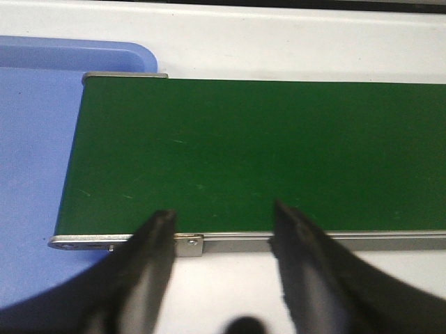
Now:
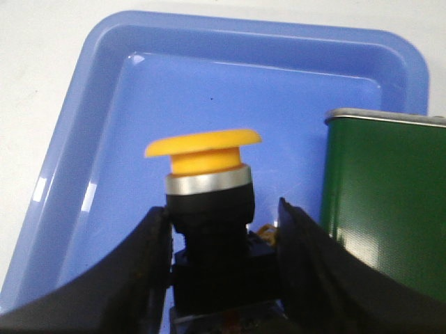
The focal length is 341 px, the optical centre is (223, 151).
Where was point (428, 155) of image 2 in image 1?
[135, 92]
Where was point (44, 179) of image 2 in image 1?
out of view
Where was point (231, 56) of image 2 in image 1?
[32, 64]
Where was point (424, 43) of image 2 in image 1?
[165, 54]
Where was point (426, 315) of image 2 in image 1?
on the gripper
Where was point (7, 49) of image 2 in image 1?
out of view
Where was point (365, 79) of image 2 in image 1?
hidden
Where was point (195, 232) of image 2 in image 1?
moved
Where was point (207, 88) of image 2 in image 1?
[13, 87]
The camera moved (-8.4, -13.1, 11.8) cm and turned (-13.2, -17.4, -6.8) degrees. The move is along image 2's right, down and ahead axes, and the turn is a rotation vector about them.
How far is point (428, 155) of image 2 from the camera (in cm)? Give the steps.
Match in image 1: (135, 92)
Lens distortion: small
Without the rotation = (135, 92) rotated by (13.2, 17.4, 6.8) degrees = (251, 4)
Parallax in x = 251 − 428 = -177 px
Pixels from centre = 251 − 223 = 28 px
Depth = (focal length × move right − pixels from centre × move ahead) ÷ parallax = (341 × (-8.4) − 28 × 11.8) ÷ (-177) = (-2864.4 − 330.4) ÷ (-177) = -3194.8 ÷ (-177) = 18.0 cm
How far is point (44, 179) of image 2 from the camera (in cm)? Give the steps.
Match in image 1: out of view, so can't triangulate
Depth ≈ 25.9 cm
